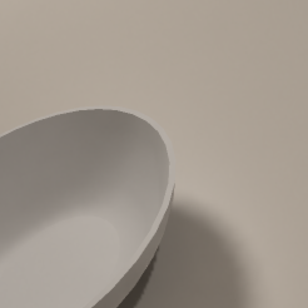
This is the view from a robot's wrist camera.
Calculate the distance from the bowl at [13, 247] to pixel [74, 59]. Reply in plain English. Measured point to point, the bowl at [13, 247] and pixel [74, 59] are 21.5cm apart.
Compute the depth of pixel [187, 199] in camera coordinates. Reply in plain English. Along the camera's viewing axis, pixel [187, 199] is 28.3cm out.
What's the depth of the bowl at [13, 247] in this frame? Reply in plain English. Measured from the camera, the bowl at [13, 247] is 30.4cm away.
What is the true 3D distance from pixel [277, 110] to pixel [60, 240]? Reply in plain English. distance from pixel [277, 110] to pixel [60, 240] is roughly 14.2cm
